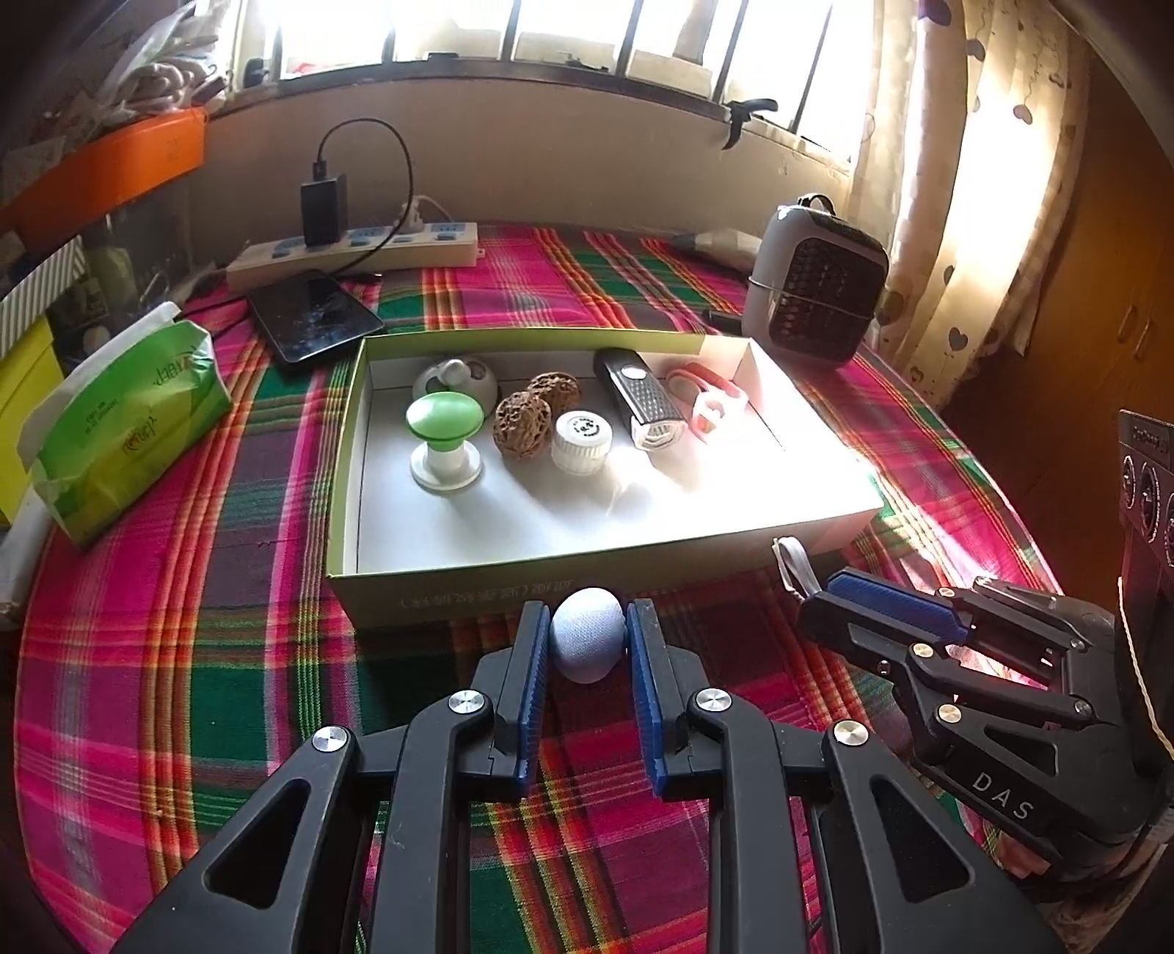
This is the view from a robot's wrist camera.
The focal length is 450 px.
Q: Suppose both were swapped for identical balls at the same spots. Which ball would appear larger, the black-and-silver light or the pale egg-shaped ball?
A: the pale egg-shaped ball
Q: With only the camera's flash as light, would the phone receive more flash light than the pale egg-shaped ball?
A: no
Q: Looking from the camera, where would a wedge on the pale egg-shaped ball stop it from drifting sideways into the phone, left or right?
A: left
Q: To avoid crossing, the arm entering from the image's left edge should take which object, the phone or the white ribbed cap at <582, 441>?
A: the phone
